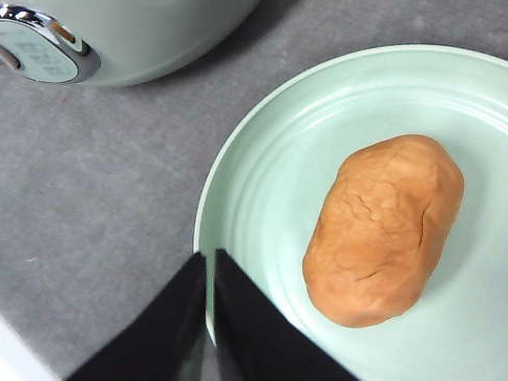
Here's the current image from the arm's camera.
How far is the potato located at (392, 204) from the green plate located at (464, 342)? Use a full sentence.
Measured point to point, the potato located at (392, 204) and the green plate located at (464, 342) are 8.1 centimeters apart.

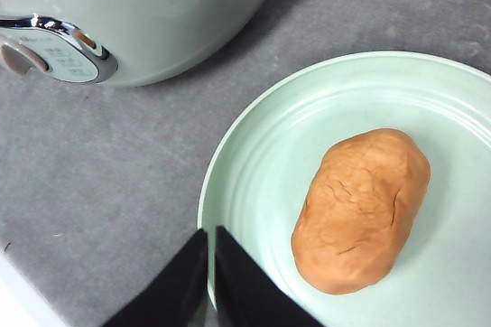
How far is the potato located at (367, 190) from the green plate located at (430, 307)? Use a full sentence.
Measured point to point, the potato located at (367, 190) and the green plate located at (430, 307) are 8.0 centimeters apart.

